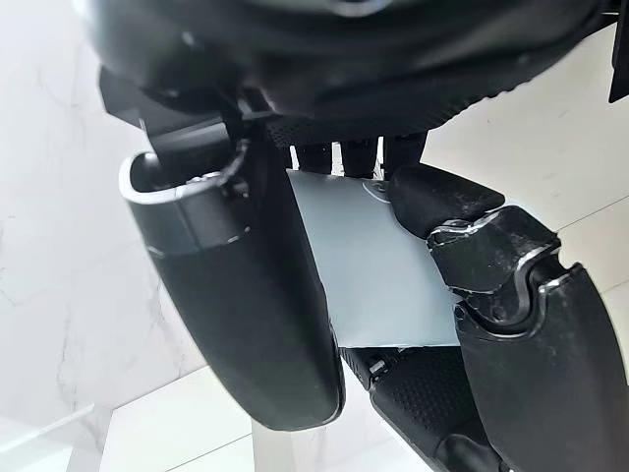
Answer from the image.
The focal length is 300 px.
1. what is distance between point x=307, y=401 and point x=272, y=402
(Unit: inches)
~0.4 inches
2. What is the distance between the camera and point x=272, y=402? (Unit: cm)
~8.1 centimeters
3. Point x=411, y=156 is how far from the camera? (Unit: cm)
~12.1 centimeters
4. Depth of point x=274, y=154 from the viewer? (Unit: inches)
~2.5 inches
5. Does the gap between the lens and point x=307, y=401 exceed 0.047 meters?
Yep
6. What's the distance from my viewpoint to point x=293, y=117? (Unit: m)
~0.062 meters
